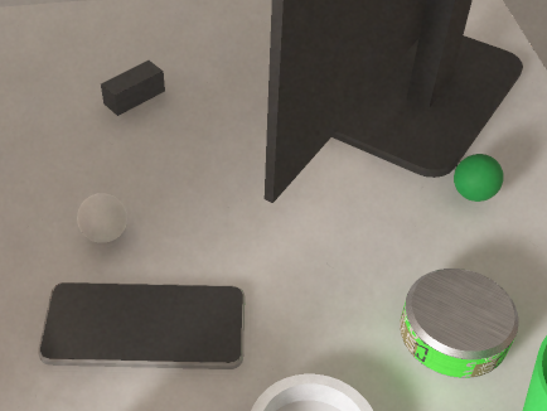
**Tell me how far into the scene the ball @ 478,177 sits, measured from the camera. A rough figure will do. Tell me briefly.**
Roughly 27 inches from the viewpoint.

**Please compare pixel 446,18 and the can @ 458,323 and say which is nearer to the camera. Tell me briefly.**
The can @ 458,323, I think.

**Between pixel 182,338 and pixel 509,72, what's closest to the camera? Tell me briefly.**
Pixel 182,338, I think.

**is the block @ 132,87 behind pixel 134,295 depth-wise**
Yes

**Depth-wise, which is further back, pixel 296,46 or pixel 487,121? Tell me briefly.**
Pixel 487,121, I'd say.

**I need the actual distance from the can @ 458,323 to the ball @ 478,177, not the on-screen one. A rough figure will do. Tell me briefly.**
About 6 inches.

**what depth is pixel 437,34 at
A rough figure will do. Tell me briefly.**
About 29 inches.

